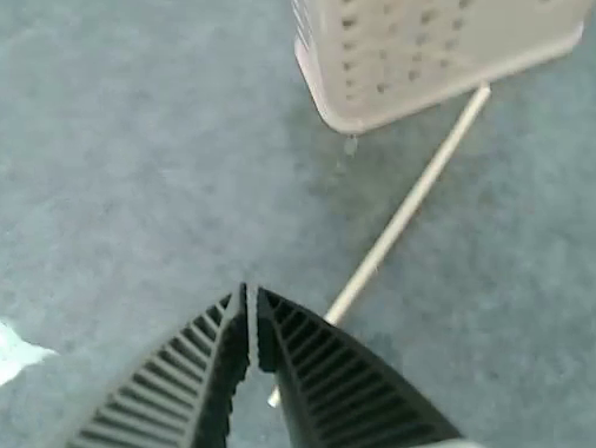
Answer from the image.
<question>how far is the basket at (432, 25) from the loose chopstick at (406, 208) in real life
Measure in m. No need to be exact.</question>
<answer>0.09</answer>
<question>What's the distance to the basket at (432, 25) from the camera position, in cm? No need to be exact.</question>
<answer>21</answer>
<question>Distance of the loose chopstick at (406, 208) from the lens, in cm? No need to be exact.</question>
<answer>27</answer>
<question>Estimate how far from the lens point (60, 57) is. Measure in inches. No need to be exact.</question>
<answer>13</answer>
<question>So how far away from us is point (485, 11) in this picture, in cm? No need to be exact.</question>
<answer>22</answer>
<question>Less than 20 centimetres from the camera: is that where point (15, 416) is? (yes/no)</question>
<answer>No.</answer>
